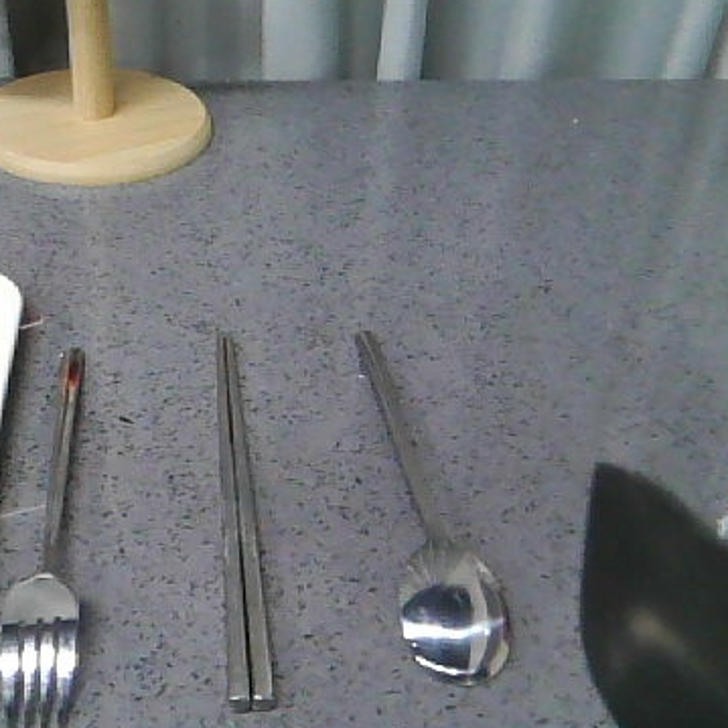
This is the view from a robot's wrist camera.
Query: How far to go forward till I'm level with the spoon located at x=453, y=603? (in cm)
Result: 18.7 cm.
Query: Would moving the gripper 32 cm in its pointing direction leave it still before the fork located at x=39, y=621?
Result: No.
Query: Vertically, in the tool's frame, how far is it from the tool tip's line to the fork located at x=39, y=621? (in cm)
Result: Down: 14.1 cm.
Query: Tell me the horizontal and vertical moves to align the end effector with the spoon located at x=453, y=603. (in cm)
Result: Right: 6.3 cm, down: 14.4 cm.
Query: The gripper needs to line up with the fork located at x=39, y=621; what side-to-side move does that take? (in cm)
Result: Left: 7.5 cm.
